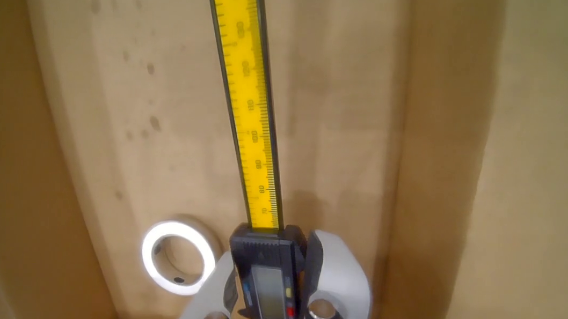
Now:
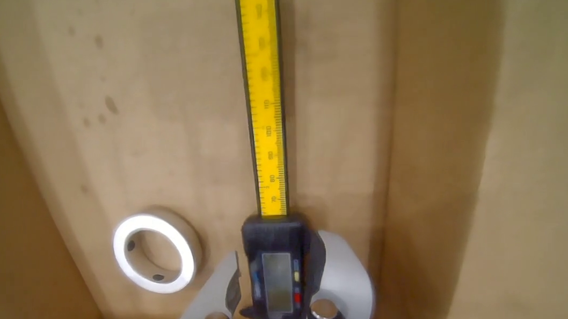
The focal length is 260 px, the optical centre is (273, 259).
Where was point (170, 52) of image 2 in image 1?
[214, 84]
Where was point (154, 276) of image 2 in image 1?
[175, 279]
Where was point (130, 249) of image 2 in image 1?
[156, 253]
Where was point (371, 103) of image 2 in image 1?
[383, 138]
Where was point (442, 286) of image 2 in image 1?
[440, 294]
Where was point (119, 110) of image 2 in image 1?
[162, 128]
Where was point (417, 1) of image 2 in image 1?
[427, 59]
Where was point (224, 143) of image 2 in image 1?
hidden
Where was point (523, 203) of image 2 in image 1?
[508, 225]
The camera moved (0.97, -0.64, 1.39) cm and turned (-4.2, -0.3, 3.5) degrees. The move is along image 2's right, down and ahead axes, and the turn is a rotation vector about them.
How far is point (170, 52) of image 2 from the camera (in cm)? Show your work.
Same point in image 1: (214, 84)
Lens distortion: too large to triangulate
Depth by eye ≈ 11.1 cm
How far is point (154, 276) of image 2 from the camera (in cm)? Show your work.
Same point in image 1: (175, 279)
Lens distortion: small
Corrected for the turn = (175, 279) rotated by (4.2, 0.3, -3.5) degrees = (178, 266)
Shift in x = 178 − 154 = 24 px
Pixels from centre = 178 − 273 = -95 px
Depth = (focal length × move right − pixels from centre × move ahead) / shift = (260 × 0.97 − (-95) × 1.39) / 24 = (252.2 − (-132.05)) / 24 = 384.25 / 24 = 16.0 cm
